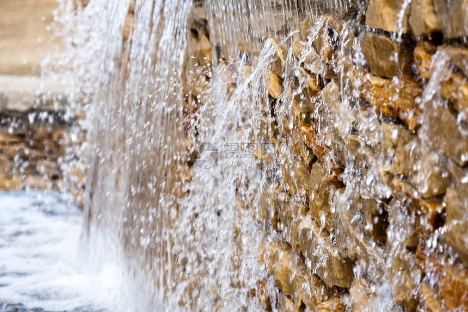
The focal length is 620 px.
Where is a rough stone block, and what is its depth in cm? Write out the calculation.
Location: (324, 255)
Edges: (301, 221), (346, 287)
Size in the image = √((346 − 301)² + (287 − 221)²) = 80 px
Real size ≈ 19.1 cm
Depth = focal length × real size ÷ size in the image = 620 × 19.1 ÷ 80 = 148.0 cm
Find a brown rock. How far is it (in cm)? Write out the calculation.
Location: (297, 279)
Edges: (266, 251), (336, 311)
Size in the image = √((336 − 266)² + (311 − 251)²) = 92 px
Real size ≈ 24.1 cm
Depth = focal length × real size ÷ size in the image = 620 × 24.1 ÷ 92 = 162.4 cm
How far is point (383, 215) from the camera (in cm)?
129.7
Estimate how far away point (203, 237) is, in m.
2.092
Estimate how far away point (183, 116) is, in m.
2.132
